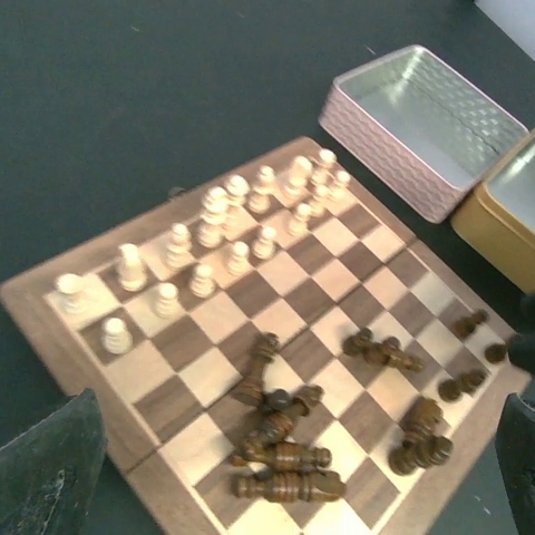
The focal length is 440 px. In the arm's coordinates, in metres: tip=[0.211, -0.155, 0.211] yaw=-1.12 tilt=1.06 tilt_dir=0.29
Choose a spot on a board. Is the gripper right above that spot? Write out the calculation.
Board: pixel (358, 272)
Going straight down, the gripper lands at: (212, 504)
Error right in the image ≈ 0.094 m
Error up in the image ≈ 0.170 m
Image right, in the arm's axes = (cos(yaw), sin(yaw)) = (cos(-1.12), sin(-1.12)) = (0.436, -0.900)
Image up, in the arm's axes = (-sin(yaw), cos(yaw)) = (0.900, 0.436)
Move = error right × image right + error up × image up = 0.094 × (0.436, -0.900) + 0.170 × (0.900, 0.436) = (0.194, -0.010) m
Goal = tip + move = (0.211, -0.155) + (0.194, -0.010) = (0.405, -0.165) m
Distance to move = √(0.194² + (-0.010)²) = 0.194 m
Lined up (within 0.02 m)? 0.194 ≥ 0.02, so no
